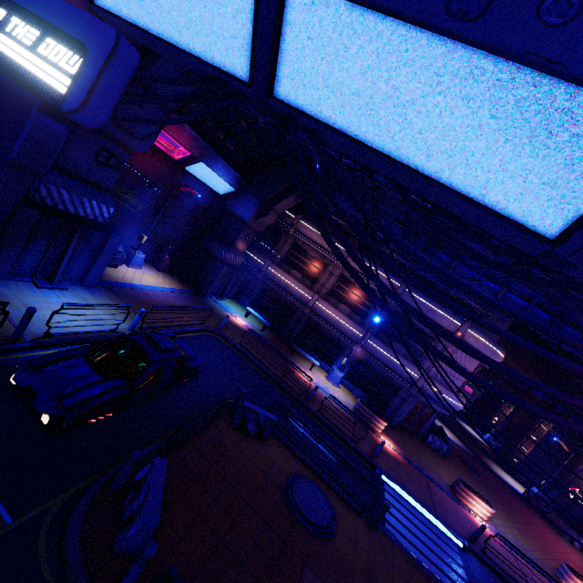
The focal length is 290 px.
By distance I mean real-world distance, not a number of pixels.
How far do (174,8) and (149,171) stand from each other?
1311 centimetres

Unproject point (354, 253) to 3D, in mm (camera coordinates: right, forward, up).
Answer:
(952, 4383, 568)

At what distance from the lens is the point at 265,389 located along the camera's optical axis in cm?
1526

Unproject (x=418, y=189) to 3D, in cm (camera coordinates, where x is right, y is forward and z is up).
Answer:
(190, 436, 152)

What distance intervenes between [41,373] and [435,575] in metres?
14.2

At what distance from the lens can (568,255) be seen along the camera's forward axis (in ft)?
11.5

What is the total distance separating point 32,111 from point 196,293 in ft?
62.3

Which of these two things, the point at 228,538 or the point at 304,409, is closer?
the point at 228,538

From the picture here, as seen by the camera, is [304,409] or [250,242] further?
[250,242]

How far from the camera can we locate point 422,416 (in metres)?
23.1

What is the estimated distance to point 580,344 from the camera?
11.9ft

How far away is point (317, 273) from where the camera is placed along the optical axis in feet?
81.3

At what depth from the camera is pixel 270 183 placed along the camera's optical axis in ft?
70.4

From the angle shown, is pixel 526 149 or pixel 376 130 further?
pixel 376 130

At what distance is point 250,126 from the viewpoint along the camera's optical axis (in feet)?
58.5

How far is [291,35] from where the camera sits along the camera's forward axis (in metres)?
4.15

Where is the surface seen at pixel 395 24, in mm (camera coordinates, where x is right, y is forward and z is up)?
(1213, 3389, 3108)

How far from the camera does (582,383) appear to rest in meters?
21.8

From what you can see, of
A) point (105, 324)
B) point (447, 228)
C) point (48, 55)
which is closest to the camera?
point (48, 55)

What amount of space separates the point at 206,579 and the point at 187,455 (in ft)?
9.77

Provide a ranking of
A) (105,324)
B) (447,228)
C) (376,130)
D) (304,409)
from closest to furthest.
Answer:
(376,130)
(105,324)
(447,228)
(304,409)

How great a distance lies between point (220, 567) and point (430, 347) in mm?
6689

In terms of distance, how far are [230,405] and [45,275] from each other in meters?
8.81
